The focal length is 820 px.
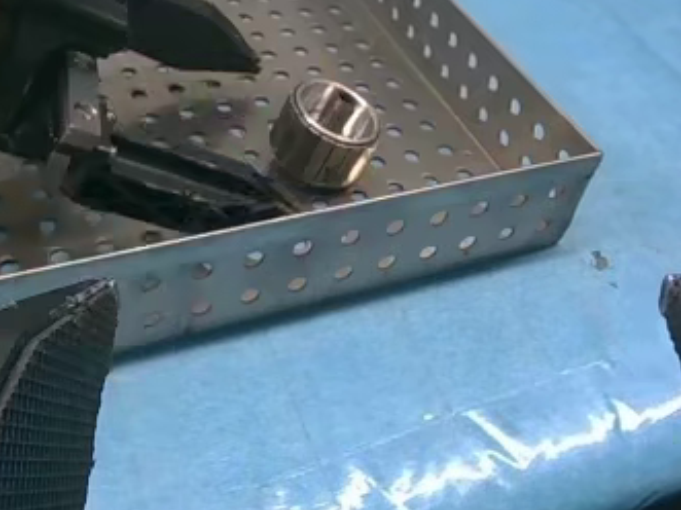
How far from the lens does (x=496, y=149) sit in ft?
1.005

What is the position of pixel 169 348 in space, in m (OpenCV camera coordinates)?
(-0.049, 0.026, 0.231)

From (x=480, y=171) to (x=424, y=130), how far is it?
29mm

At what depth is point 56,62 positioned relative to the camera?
0.718 ft

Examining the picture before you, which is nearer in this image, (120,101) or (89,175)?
(89,175)

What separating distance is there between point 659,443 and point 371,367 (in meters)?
0.088

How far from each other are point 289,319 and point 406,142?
0.319 feet

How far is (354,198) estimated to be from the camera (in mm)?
286

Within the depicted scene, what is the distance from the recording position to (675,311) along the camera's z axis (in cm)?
10.5

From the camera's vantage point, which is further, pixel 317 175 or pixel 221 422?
pixel 317 175

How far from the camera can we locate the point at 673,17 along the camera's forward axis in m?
0.425

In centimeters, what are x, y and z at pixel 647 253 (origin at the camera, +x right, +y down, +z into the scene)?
(10.9, -0.1, 29.5)

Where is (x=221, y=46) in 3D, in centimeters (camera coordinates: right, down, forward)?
(-4.4, -7.7, 29.2)

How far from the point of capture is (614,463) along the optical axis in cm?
23.9

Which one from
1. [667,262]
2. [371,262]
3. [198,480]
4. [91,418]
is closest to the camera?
[91,418]

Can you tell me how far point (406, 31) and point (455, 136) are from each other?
0.060 meters

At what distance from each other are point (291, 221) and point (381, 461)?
0.069 meters

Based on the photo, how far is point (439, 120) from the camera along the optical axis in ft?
1.054

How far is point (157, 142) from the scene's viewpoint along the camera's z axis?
289mm

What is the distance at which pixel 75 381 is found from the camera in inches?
3.46

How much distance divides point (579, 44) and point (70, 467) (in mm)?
358

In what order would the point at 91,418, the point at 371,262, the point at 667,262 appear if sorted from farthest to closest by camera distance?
the point at 667,262 > the point at 371,262 > the point at 91,418

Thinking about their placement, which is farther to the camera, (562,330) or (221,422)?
(562,330)
